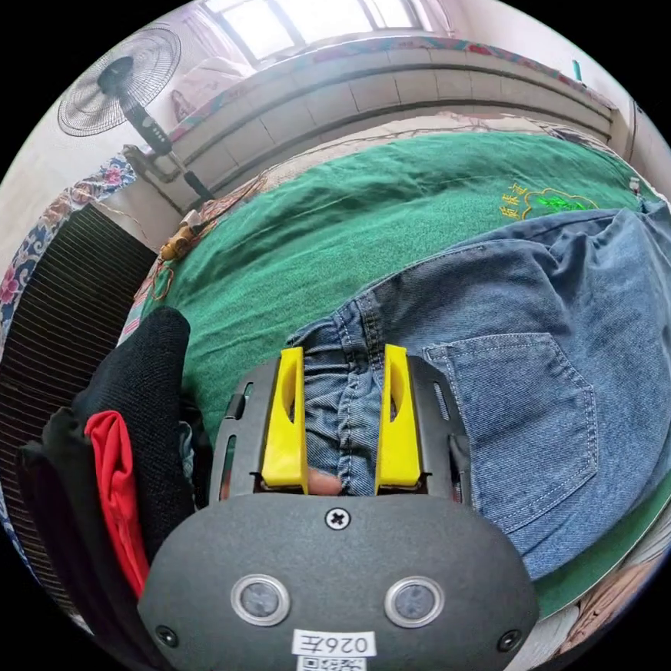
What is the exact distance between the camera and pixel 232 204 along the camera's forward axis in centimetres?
44.9

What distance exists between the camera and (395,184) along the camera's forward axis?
0.927 feet

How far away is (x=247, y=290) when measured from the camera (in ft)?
1.015

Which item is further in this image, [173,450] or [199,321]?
[199,321]

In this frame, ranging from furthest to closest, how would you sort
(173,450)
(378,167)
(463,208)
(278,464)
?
(378,167)
(463,208)
(173,450)
(278,464)

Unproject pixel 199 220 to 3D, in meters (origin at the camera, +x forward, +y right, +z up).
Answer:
(0.460, -0.354, 0.302)

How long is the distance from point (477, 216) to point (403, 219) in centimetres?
10.0

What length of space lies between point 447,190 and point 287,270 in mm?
269

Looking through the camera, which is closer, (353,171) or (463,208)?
(463,208)

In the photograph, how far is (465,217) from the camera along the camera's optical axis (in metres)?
0.225

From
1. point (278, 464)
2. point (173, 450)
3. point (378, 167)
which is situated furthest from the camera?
point (378, 167)

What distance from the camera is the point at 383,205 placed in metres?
0.287

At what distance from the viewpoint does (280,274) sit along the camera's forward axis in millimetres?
293

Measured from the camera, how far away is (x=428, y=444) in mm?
66

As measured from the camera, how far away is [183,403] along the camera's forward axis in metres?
0.228

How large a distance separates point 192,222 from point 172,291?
192mm

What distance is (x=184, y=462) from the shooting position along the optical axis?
0.595 ft

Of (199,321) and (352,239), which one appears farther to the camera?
(199,321)

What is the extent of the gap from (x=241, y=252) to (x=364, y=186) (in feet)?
0.761

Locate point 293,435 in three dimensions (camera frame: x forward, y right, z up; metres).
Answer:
(0.072, -0.016, -0.035)

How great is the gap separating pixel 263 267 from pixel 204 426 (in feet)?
0.807

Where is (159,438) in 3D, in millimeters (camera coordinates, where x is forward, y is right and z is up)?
(139, -156, -85)

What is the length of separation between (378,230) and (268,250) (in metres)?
0.178
